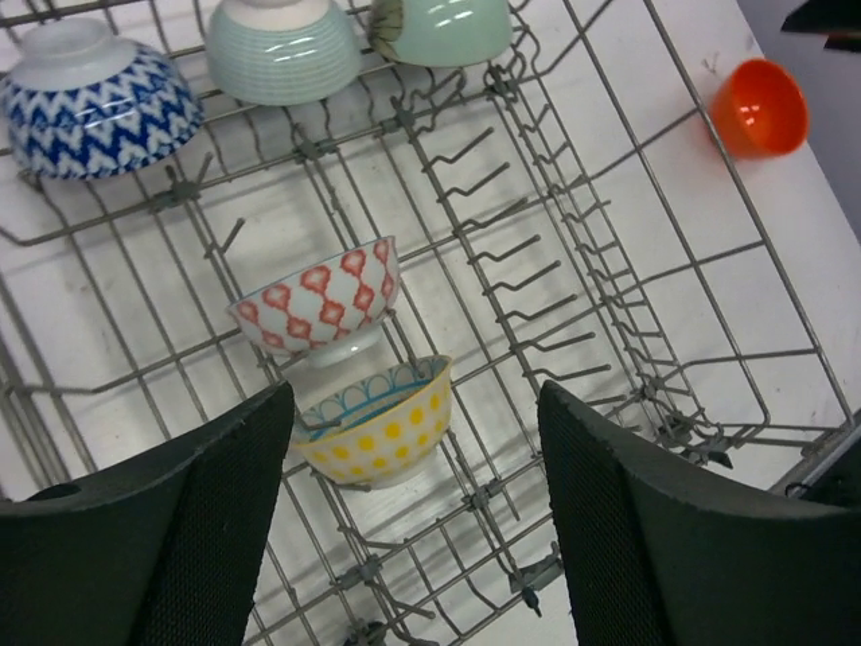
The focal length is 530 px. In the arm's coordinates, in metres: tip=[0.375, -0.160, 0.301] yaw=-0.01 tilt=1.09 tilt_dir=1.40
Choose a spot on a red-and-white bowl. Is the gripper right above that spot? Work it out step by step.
Red-and-white bowl: pixel (320, 299)
Where the gripper would land: (335, 430)
Offset right in the picture ≈ -0.013 m
Offset up in the picture ≈ 0.070 m
Picture right, in the arm's axes = (cos(yaw), sin(yaw)) = (cos(-0.01), sin(-0.01)) = (1.000, -0.010)
Picture up, in the arm's axes = (-sin(yaw), cos(yaw)) = (0.010, 1.000)
Move = offset right × picture right + offset up × picture up = -0.013 × (1.000, -0.010) + 0.070 × (0.010, 1.000) = (-0.012, 0.070) m
Target = tip + move = (0.375, -0.160) + (-0.012, 0.070) = (0.363, -0.090) m
Distance to move = √((-0.012)² + 0.070²) = 0.071 m
Lined up (within 0.02 m)? 0.071 ≥ 0.02, so no
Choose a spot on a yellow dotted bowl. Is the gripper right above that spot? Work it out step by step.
Yellow dotted bowl: pixel (384, 428)
Where the gripper would land: (335, 430)
Offset right in the picture ≈ 0.026 m
Offset up in the picture ≈ 0.001 m
Picture right, in the arm's axes = (cos(yaw), sin(yaw)) = (cos(-0.01), sin(-0.01)) = (1.000, -0.010)
Picture up, in the arm's axes = (-sin(yaw), cos(yaw)) = (0.010, 1.000)
Move = offset right × picture right + offset up × picture up = 0.026 × (1.000, -0.010) + 0.001 × (0.010, 1.000) = (0.026, 0.001) m
Target = tip + move = (0.375, -0.160) + (0.026, 0.001) = (0.401, -0.159) m
Distance to move = √(0.026² + 0.001²) = 0.026 m
Lined up (within 0.02 m)? 0.026 ≥ 0.02, so no
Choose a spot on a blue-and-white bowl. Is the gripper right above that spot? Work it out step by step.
Blue-and-white bowl: pixel (94, 105)
Where the gripper would land: (335, 430)
Offset right in the picture ≈ -0.141 m
Offset up in the picture ≈ 0.174 m
Picture right, in the arm's axes = (cos(yaw), sin(yaw)) = (cos(-0.01), sin(-0.01)) = (1.000, -0.010)
Picture up, in the arm's axes = (-sin(yaw), cos(yaw)) = (0.010, 1.000)
Move = offset right × picture right + offset up × picture up = -0.141 × (1.000, -0.010) + 0.174 × (0.010, 1.000) = (-0.139, 0.175) m
Target = tip + move = (0.375, -0.160) + (-0.139, 0.175) = (0.236, 0.015) m
Distance to move = √((-0.139)² + 0.175²) = 0.223 m
Lined up (within 0.02 m)? 0.223 ≥ 0.02, so no
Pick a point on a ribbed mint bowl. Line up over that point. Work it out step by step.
Ribbed mint bowl: pixel (280, 51)
Where the gripper would land: (335, 430)
Offset right in the picture ≈ -0.045 m
Offset up in the picture ≈ 0.243 m
Picture right, in the arm's axes = (cos(yaw), sin(yaw)) = (cos(-0.01), sin(-0.01)) = (1.000, -0.010)
Picture up, in the arm's axes = (-sin(yaw), cos(yaw)) = (0.010, 1.000)
Move = offset right × picture right + offset up × picture up = -0.045 × (1.000, -0.010) + 0.243 × (0.010, 1.000) = (-0.043, 0.243) m
Target = tip + move = (0.375, -0.160) + (-0.043, 0.243) = (0.332, 0.083) m
Distance to move = √((-0.043)² + 0.243²) = 0.247 m
Already lined up (within 0.02 m)? 0.247 ≥ 0.02, so no
